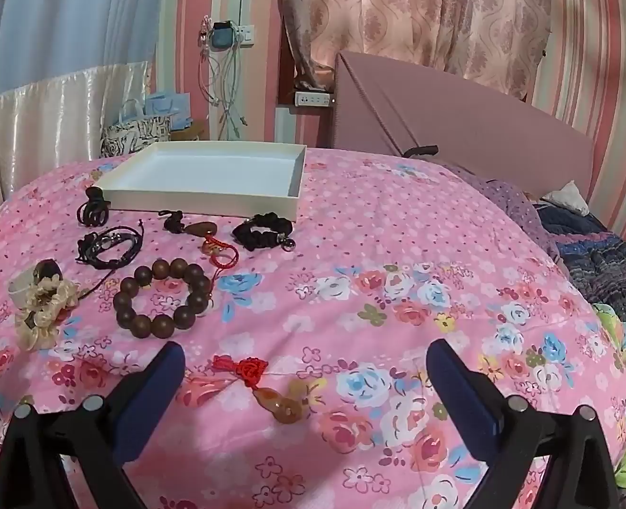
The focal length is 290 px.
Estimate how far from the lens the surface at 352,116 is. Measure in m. 1.071
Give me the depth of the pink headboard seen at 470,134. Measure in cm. 116.8
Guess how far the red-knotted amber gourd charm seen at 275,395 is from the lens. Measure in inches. 7.2
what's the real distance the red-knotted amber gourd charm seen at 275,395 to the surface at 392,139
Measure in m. 1.171
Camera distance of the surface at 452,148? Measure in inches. 46.7
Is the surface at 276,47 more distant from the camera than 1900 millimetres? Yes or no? no
